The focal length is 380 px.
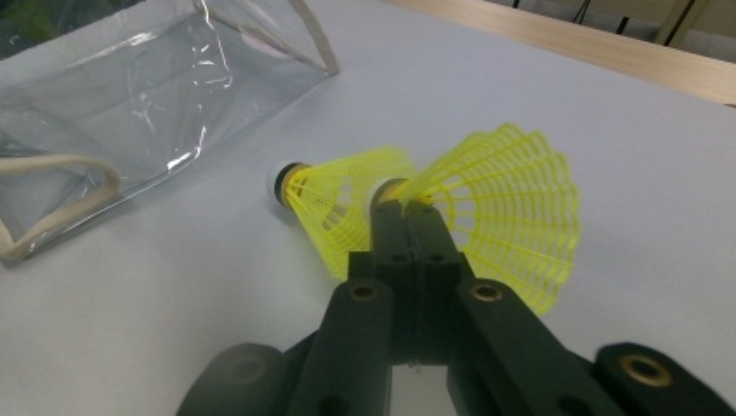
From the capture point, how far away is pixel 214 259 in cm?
19.9

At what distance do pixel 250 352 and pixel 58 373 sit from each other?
166 mm

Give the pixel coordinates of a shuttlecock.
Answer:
(504,208)

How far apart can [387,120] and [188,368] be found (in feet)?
0.615

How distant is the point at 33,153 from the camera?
257mm

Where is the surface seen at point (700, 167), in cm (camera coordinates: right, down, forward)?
(19.3, -2.4, 21.6)

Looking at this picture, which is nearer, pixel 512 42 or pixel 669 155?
pixel 669 155

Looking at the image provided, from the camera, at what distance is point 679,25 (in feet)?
3.682

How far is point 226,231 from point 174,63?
0.200 meters

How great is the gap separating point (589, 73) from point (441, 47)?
114 millimetres

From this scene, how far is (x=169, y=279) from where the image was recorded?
0.192 metres

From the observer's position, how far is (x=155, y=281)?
192mm

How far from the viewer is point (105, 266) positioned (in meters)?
0.200

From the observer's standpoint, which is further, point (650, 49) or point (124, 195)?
point (650, 49)

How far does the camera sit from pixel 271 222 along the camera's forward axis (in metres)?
0.212

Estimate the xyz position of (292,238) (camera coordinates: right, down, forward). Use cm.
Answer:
(-4.0, 1.6, 20.4)

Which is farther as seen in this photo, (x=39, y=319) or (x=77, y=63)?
(x=77, y=63)

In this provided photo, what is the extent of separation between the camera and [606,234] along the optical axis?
0.193 metres
